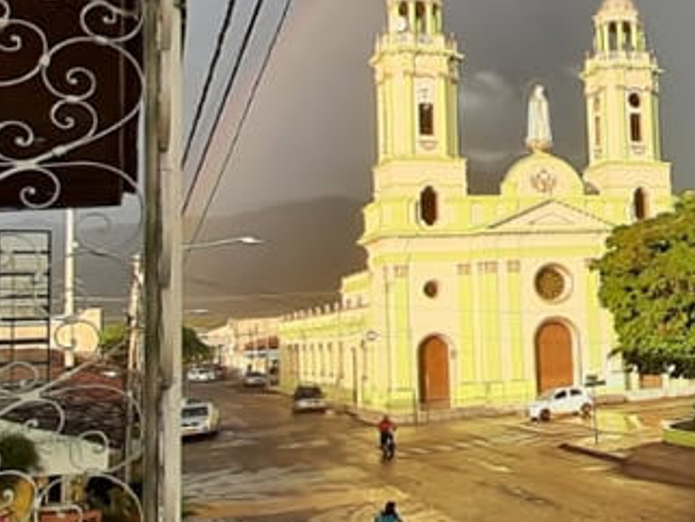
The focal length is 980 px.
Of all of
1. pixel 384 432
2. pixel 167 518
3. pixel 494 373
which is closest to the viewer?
pixel 167 518

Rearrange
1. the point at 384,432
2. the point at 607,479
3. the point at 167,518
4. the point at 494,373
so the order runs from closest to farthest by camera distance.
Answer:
1. the point at 167,518
2. the point at 607,479
3. the point at 384,432
4. the point at 494,373

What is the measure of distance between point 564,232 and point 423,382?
30.8 ft

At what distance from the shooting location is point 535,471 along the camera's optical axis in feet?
83.2

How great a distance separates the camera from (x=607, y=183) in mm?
48022

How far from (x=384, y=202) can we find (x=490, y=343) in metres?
8.06

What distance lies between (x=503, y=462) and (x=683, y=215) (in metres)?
8.55

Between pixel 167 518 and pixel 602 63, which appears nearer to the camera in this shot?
pixel 167 518

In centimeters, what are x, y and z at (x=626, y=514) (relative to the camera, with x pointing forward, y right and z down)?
(1884, 554, 497)

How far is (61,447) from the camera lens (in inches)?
385

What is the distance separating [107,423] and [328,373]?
4619 centimetres

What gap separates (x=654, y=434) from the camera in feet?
102

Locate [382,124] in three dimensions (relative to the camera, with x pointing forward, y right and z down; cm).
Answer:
(4686, 190, -655)

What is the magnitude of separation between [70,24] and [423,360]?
39680 millimetres

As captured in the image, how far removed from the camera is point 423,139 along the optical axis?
46.1 metres

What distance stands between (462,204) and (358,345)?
8.60 metres

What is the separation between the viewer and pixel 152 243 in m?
2.50

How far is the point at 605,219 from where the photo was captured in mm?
46130

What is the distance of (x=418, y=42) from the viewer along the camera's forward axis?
46118mm

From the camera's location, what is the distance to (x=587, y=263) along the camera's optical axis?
44.6 m

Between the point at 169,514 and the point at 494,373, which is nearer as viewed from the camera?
the point at 169,514

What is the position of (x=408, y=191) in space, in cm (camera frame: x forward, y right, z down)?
(4530, 304, -323)
